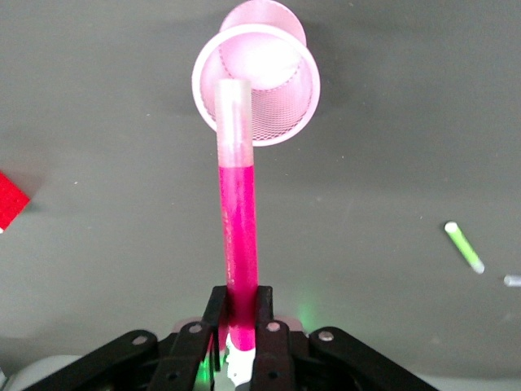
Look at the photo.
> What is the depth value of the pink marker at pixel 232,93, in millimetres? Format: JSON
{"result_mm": 121}
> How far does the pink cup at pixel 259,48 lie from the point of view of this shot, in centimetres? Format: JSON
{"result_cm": 29.4}
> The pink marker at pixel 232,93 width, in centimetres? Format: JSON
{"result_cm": 1.4}
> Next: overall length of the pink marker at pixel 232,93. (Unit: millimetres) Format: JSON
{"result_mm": 119}
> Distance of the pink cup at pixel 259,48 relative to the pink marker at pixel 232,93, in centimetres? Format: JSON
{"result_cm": 20.0}
